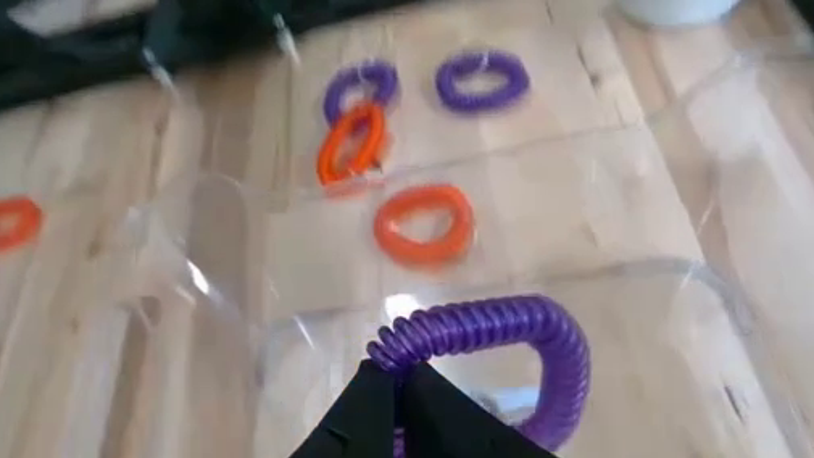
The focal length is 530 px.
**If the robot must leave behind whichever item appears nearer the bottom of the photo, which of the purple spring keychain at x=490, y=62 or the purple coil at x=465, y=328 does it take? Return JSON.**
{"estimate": "the purple spring keychain"}

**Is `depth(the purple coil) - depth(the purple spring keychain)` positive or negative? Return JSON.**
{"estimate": "negative"}

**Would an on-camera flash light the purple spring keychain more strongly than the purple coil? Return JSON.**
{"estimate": "no"}

